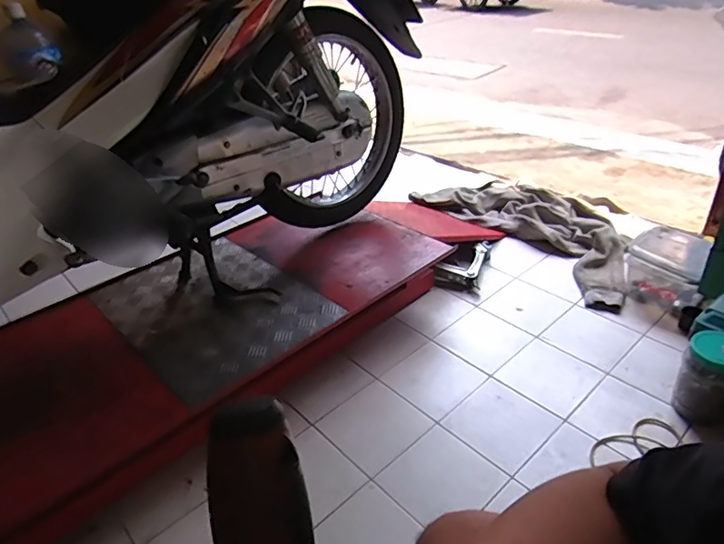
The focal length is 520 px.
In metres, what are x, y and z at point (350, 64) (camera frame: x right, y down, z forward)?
(-0.031, -0.567, 1.413)

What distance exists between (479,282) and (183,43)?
38.96 inches

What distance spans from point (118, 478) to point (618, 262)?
1470 mm

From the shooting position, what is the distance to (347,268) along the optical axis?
53.30 inches

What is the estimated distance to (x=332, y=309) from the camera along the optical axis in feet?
3.94

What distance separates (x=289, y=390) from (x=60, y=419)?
0.47 metres

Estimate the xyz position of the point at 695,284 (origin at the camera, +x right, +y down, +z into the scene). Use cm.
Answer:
(87.5, 3.2, 131.5)

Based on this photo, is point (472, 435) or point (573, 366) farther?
point (573, 366)

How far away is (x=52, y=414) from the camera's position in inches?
42.46

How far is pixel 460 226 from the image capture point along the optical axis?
1.82 meters

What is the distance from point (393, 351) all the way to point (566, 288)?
0.56m

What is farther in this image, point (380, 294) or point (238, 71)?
point (380, 294)

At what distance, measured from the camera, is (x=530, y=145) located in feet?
8.30

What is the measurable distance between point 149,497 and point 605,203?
5.425 feet

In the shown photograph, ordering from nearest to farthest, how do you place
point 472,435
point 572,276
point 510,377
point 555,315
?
point 472,435 → point 510,377 → point 555,315 → point 572,276

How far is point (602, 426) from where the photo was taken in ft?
3.54

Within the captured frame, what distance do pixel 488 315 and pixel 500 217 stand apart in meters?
0.52

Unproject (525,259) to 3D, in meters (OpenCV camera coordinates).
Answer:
(0.522, -0.039, 1.621)

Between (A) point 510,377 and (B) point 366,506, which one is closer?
(B) point 366,506

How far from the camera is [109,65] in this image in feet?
3.08

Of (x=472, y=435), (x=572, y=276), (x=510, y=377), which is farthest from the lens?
(x=572, y=276)

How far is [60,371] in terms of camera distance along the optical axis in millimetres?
1125

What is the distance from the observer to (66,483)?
101.0 centimetres
